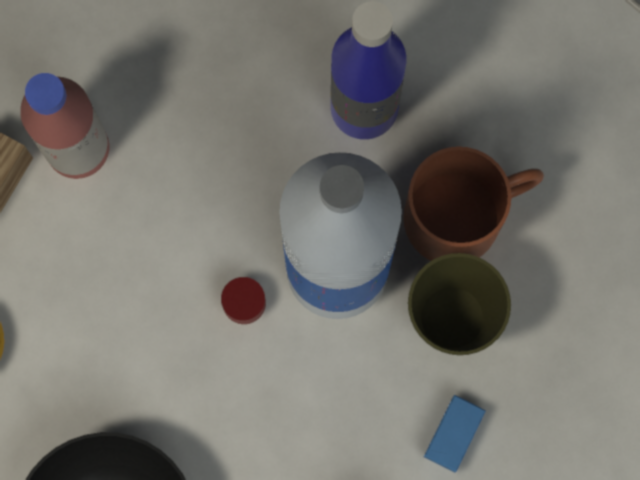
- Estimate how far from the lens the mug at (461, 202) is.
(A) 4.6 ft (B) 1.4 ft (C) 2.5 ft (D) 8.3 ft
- A
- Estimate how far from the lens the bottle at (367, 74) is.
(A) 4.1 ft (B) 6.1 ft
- A
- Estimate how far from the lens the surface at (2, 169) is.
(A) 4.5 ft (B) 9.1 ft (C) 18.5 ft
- A
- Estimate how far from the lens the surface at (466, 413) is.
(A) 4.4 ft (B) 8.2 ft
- A
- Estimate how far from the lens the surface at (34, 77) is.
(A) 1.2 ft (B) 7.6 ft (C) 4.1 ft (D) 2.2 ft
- C
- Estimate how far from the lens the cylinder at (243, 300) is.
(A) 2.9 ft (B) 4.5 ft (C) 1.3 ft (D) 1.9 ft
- B
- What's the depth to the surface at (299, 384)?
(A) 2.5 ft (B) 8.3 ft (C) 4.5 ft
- C
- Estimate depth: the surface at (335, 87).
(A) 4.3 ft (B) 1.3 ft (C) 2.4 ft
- A
